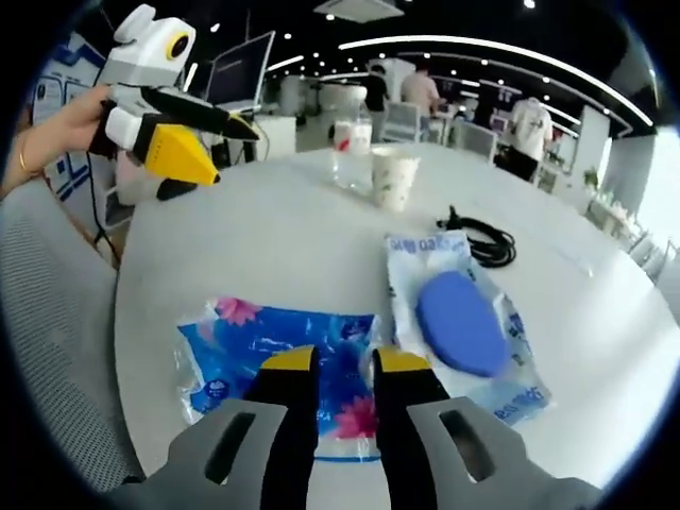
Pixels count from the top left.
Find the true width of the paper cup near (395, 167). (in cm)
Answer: ~5.8 centimeters
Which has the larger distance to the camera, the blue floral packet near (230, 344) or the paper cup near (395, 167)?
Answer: the paper cup
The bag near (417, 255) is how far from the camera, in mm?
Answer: ~220 millimeters
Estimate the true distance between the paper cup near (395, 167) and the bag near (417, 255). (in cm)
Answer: ~12.8 centimeters
